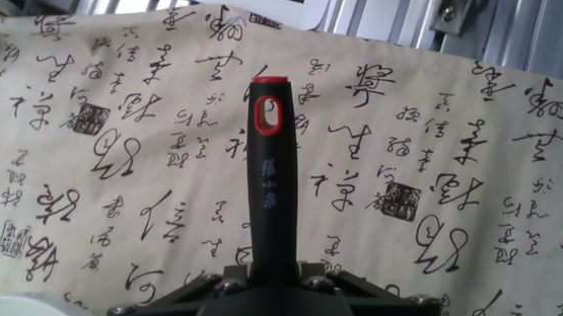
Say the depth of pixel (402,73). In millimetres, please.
427 mm

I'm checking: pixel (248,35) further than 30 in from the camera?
nope

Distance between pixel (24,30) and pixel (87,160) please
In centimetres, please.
13.2 cm

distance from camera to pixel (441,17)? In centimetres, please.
43.0 cm

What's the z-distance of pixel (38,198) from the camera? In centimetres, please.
44.0 cm

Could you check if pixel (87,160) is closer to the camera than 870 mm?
yep

